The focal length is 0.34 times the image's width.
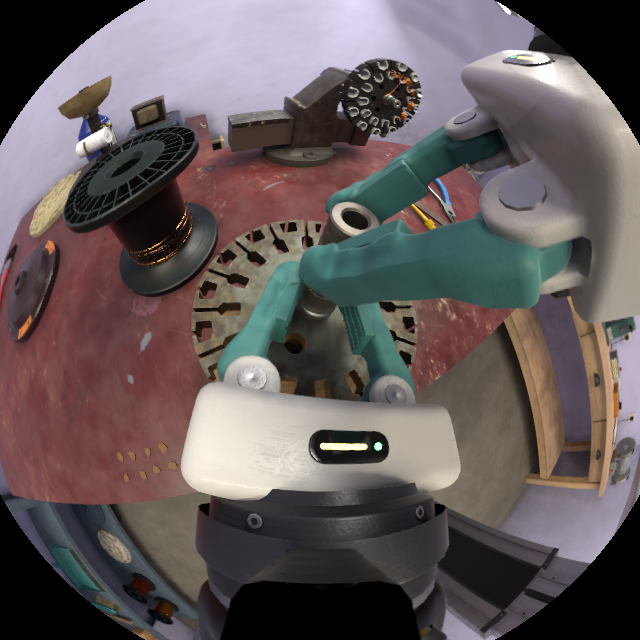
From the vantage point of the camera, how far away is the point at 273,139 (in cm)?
29.6

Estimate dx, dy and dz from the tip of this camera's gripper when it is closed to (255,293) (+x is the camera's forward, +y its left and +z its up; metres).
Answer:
(0.016, 0.043, -0.002)

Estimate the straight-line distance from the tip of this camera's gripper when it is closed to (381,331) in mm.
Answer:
44

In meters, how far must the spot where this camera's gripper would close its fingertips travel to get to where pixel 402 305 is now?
0.073

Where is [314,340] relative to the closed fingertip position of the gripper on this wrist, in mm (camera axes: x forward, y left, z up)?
(14, 5, -32)

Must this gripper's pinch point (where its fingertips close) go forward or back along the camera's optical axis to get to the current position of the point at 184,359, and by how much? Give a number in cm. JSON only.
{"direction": "forward", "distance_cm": 8.8}

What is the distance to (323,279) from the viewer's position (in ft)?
0.207

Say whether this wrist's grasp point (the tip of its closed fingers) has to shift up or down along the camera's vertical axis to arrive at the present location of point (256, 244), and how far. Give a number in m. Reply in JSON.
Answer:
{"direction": "up", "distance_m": 0.036}

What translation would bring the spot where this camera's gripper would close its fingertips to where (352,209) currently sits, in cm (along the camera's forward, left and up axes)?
(-4.9, -1.0, 2.1)

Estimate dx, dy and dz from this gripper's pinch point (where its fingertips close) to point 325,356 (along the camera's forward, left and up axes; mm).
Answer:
(11, -2, -42)

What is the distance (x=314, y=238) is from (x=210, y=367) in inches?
4.71

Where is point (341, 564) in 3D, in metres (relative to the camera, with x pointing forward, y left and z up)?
(0.012, -0.002, -0.025)

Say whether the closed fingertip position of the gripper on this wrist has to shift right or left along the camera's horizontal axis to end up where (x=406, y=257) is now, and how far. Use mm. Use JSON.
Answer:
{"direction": "right", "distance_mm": 16}

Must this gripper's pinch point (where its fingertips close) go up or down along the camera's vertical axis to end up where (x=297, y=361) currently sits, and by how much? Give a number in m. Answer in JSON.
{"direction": "down", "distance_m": 0.044}

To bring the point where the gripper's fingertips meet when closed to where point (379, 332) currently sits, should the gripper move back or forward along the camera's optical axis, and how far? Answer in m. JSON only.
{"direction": "back", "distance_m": 0.027}

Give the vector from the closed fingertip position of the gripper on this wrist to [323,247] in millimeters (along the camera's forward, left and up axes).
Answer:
(-55, 0, 4)

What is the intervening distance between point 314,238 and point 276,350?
0.092 m

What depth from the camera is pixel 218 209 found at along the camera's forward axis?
11.04 inches

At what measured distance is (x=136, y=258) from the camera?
19.4cm

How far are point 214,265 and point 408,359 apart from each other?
0.503 ft
